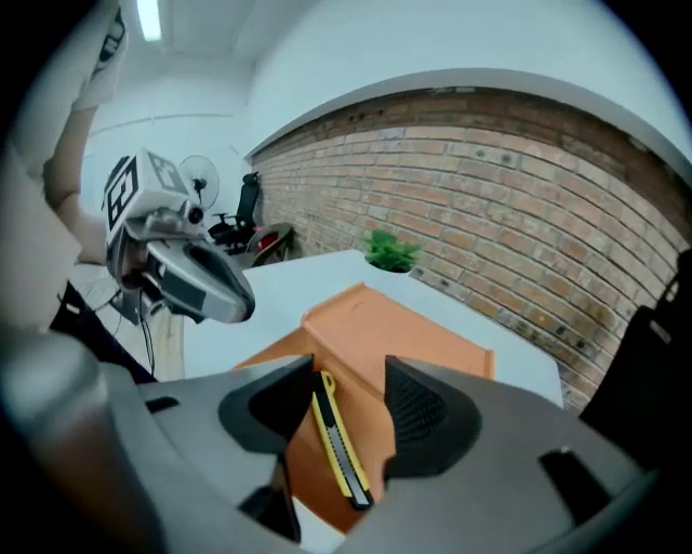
A straight line from the open orange box @ column 417, row 331 to the spot at pixel column 230, row 220 would be 2.71 meters long.
Between the open orange box @ column 417, row 331 and the spot at pixel column 230, row 220, the one lying at greater depth is the spot at pixel column 230, row 220.
The depth of the spot at pixel column 300, row 210 is 1.23 meters.
